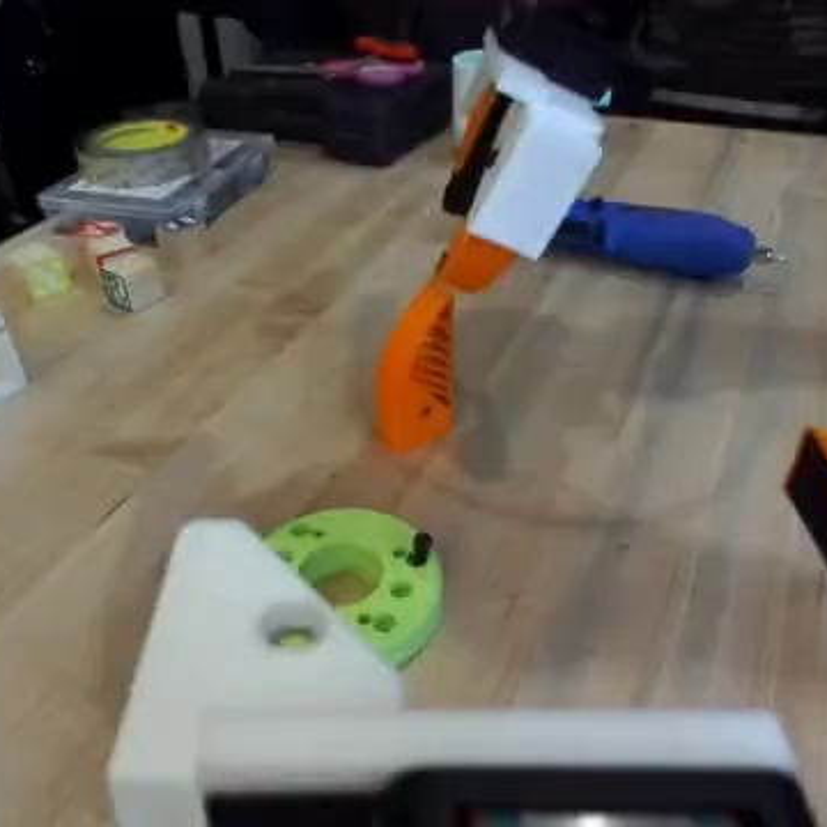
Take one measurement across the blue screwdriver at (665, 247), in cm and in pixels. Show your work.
Real size ≈ 4.5 cm
Edge pixels: (662, 273), (672, 209)
Size in the image = √((672 - 662)² + (273 - 209)²) = 65 px
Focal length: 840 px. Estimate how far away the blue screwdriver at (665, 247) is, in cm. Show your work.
Depth = focal length × real size / size in the image = 840 × 4.5 / 65 = 58.2 cm
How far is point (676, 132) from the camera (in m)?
0.88
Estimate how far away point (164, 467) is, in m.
0.46
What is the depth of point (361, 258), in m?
0.66
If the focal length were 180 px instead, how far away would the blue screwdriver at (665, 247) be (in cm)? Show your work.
Depth = focal length × real size / size in the image = 180 × 4.5 / 65 = 12.5 cm
